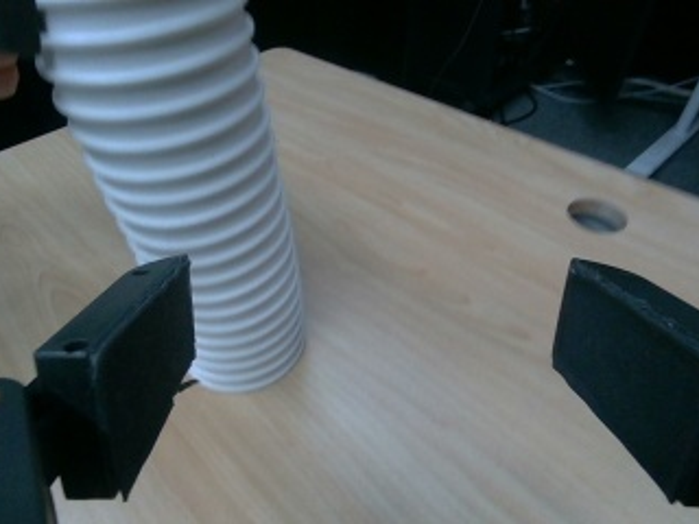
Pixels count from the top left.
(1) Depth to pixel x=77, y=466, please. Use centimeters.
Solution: Somewhere near 6.5cm.
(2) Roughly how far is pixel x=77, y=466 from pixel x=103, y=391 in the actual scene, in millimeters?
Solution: Approximately 13mm.
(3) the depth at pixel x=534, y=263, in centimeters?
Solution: 39.7cm, roughly.
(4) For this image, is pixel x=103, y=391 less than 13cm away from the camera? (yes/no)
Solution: Yes
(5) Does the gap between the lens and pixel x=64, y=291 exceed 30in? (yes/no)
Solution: No
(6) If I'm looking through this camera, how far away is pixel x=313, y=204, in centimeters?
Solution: Roughly 45.6cm from the viewpoint.
